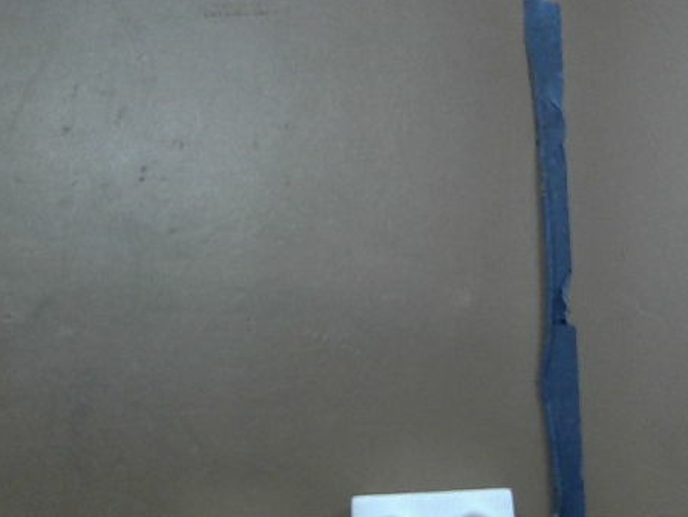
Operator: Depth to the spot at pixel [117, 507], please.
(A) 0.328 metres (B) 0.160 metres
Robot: B
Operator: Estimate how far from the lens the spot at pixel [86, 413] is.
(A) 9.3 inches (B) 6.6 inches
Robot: B
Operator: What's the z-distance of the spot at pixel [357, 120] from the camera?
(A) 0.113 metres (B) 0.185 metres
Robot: B
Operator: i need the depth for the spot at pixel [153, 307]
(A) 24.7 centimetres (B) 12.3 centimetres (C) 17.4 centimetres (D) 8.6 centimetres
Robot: C
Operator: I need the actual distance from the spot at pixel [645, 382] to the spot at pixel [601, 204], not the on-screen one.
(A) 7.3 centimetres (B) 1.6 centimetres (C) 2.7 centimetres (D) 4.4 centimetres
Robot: D
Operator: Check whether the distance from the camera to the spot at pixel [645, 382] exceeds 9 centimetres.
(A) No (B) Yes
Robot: B
